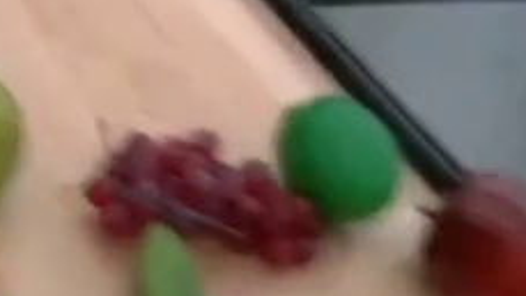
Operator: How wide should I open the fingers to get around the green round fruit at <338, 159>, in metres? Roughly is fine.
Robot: 0.08
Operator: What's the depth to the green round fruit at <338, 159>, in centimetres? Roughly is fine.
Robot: 42
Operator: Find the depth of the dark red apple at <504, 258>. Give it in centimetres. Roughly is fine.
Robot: 39
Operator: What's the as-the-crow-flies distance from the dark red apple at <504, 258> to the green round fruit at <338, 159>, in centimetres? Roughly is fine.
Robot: 10
